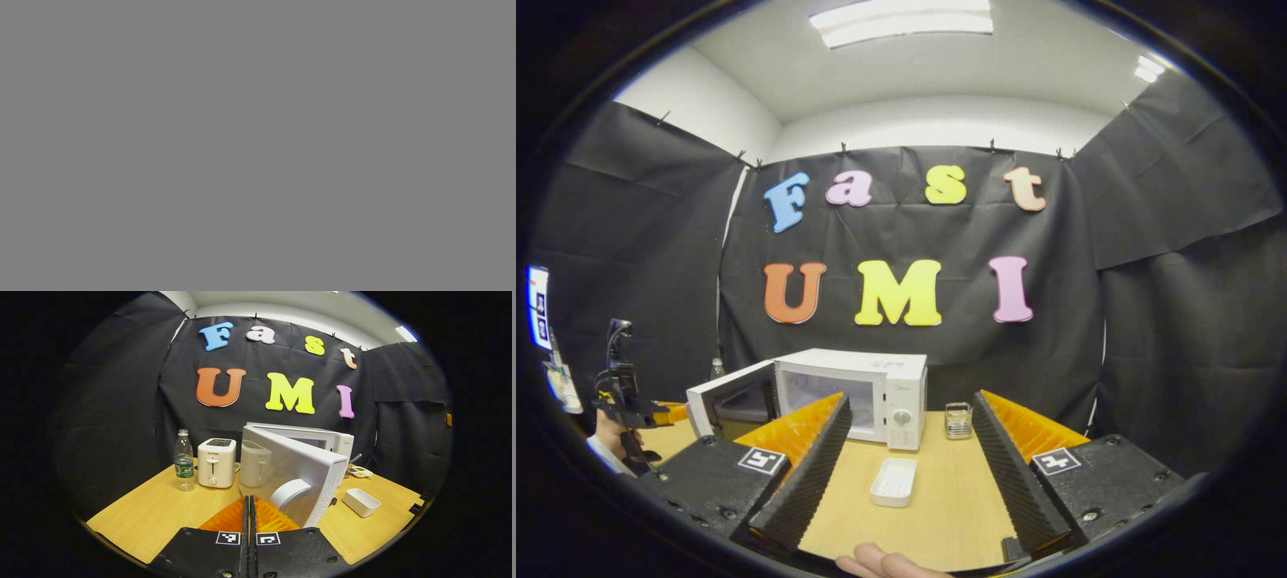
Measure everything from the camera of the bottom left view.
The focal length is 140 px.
- Estimate the distance that separates pixel column 312, row 406 and the white microwave at column 323, row 441. Give it in cm. A rough figure will do. Answer in a sentence.
- The Euclidean distance from pixel column 312, row 406 to the white microwave at column 323, row 441 measures 53 cm.
- Quick one: depth of pixel column 271, row 481, in cm? A rough figure will do. Answer in a sentence.
- Seen from the camera, pixel column 271, row 481 lies at a depth of 20 cm.
- what is the distance from camera to pixel column 161, row 375 minus the distance to the white microwave at column 323, row 441
Give it in cm. A rough figure will do. Answer in a sentence.
- How much farther pixel column 161, row 375 is than the white microwave at column 323, row 441 from the camera: 24 cm.
- Depth to the white toaster at column 216, row 463, please. Give it in cm. A rough figure will do. Answer in a sentence.
- Seen from the camera, the white toaster at column 216, row 463 lies at a depth of 40 cm.
- distance from camera to pixel column 258, row 370, in cm? A rough figure will do. Answer in a sentence.
- Measured from the camera, pixel column 258, row 370 is 80 cm away.
- Distance of pixel column 207, row 381 from camera < 130 cm? Yes or no?
- yes
